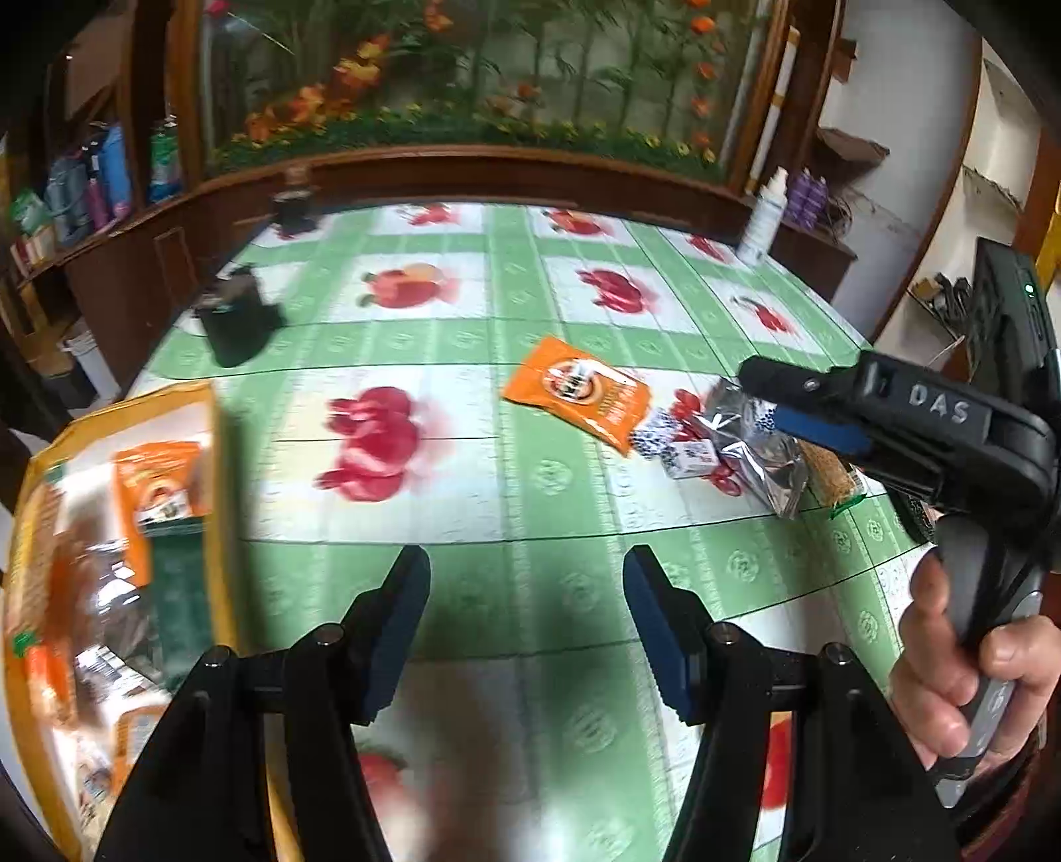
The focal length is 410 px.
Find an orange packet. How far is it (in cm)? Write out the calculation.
Pixel: (561, 378)
Edges: (521, 363), (640, 420)
Span in pixels = sqrt((640 - 521)**2 + (420 - 363)**2) = 132 px
True span ~ 8.9 cm
Distance = focal length * true span / span in pixels = 410 * 8.9 / 132 = 27.6 cm
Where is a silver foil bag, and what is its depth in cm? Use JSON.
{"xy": [764, 456], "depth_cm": 23.8}
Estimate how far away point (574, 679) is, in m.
0.161
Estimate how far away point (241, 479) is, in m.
0.200
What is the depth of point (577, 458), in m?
0.243
